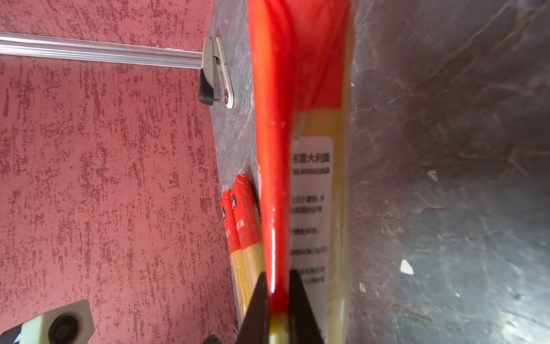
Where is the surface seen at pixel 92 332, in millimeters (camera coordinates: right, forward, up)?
(-141, 183, -115)

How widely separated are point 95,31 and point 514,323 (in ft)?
2.61

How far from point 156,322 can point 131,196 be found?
0.29m

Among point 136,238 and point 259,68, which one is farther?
point 136,238

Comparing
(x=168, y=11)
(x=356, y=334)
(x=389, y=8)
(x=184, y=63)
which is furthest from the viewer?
(x=184, y=63)

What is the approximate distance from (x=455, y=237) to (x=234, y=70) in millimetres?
386

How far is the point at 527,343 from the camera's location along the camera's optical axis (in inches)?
3.95

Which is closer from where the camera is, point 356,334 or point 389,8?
point 389,8

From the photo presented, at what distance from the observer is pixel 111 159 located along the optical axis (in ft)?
1.86

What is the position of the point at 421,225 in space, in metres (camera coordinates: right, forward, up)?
(0.086, 0.133, -0.029)

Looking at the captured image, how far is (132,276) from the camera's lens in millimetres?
555

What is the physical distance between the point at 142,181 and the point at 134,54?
331 mm

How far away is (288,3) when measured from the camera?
0.06 metres

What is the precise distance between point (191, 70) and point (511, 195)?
0.76 m

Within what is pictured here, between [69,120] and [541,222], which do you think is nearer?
[541,222]

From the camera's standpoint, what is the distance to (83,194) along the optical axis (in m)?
0.54

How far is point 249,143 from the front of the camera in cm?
37.4

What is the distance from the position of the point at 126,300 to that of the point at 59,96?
1.603 feet

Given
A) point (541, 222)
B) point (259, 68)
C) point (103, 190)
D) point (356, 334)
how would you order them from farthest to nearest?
1. point (103, 190)
2. point (356, 334)
3. point (541, 222)
4. point (259, 68)

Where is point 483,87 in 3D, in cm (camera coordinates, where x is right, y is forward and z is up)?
(9.4, 9.9, 3.6)

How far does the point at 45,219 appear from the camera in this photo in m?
0.50

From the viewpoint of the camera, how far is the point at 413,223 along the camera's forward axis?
0.451 ft

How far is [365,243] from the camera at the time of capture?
6.86 inches
